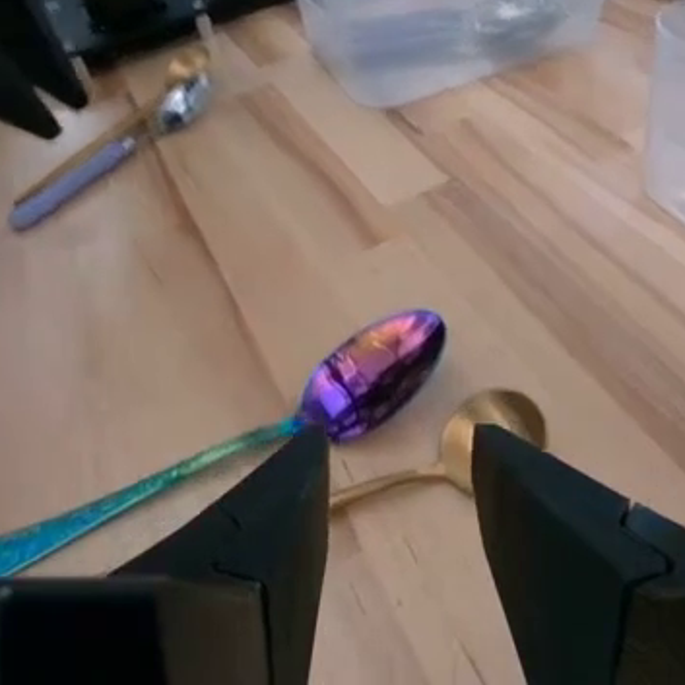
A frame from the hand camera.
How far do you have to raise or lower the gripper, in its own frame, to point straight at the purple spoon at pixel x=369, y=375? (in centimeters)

3.8 cm down

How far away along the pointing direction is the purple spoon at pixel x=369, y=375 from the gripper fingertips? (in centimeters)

11.6 cm

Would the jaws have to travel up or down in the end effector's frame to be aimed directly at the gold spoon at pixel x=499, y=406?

down

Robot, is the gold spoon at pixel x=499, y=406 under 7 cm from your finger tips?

no

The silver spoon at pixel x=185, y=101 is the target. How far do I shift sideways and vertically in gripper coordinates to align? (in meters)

0.122 m left, 0.056 m up

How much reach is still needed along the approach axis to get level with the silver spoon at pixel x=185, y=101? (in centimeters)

35.6 cm

